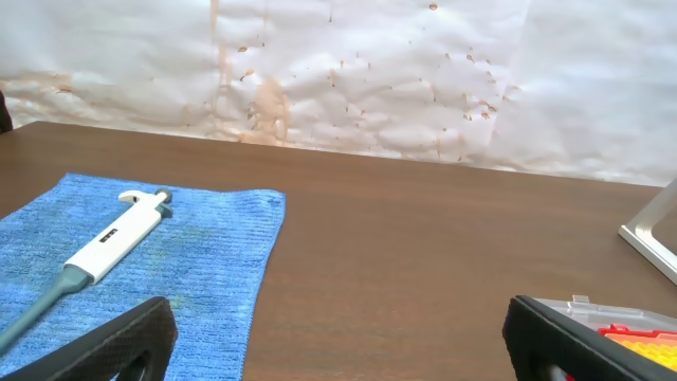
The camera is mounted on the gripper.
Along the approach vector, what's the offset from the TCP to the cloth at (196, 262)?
7.6 inches

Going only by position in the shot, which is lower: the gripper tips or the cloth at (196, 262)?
the gripper tips

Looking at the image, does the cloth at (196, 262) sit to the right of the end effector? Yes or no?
no

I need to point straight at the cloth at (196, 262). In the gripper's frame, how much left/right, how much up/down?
5.8 inches to the left / 5.6 inches down

